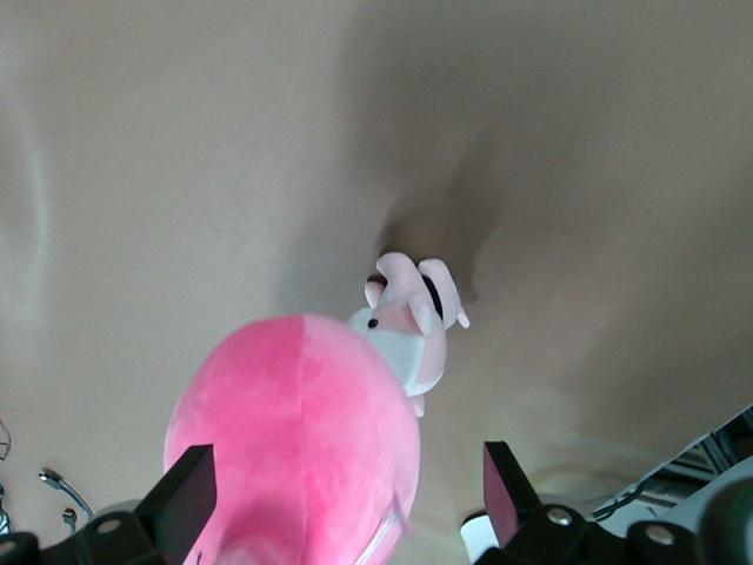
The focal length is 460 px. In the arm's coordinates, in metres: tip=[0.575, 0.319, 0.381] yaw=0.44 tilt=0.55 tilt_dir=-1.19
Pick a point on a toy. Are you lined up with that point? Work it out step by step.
Toy: pixel (295, 447)
Spot straight below the gripper: (376, 114)
Offset right in the image ≈ -0.023 m
Offset up in the image ≈ -0.013 m
Image right, in the arm's axes = (cos(yaw), sin(yaw)) = (cos(0.44), sin(0.44)) = (0.905, 0.426)
Image up, in the arm's axes = (-sin(yaw), cos(yaw)) = (-0.426, 0.905)
Move = offset right × image right + offset up × image up = -0.023 × (0.905, 0.426) + (-0.013) × (-0.426, 0.905) = (-0.015, -0.022) m
New position = tip + move = (0.575, 0.319) + (-0.015, -0.022) = (0.560, 0.297) m
Length of the move = √((-0.015)² + (-0.022)²) = 0.027 m
Lined up (within 0.02 m)? 0.027 ≥ 0.02, so no
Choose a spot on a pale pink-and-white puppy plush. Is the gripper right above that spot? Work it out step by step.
Pale pink-and-white puppy plush: pixel (412, 319)
Spot straight below the gripper: (376, 114)
Offset right in the image ≈ 0.038 m
Offset up in the image ≈ -0.164 m
Image right, in the arm's axes = (cos(yaw), sin(yaw)) = (cos(0.44), sin(0.44)) = (0.905, 0.426)
Image up, in the arm's axes = (-sin(yaw), cos(yaw)) = (-0.426, 0.905)
Move = offset right × image right + offset up × image up = 0.038 × (0.905, 0.426) + (-0.164) × (-0.426, 0.905) = (0.104, -0.132) m
New position = tip + move = (0.575, 0.319) + (0.104, -0.132) = (0.679, 0.187) m
Length of the move = √(0.104² + (-0.132)²) = 0.168 m
Lined up (within 0.02 m)? 0.168 ≥ 0.02, so no
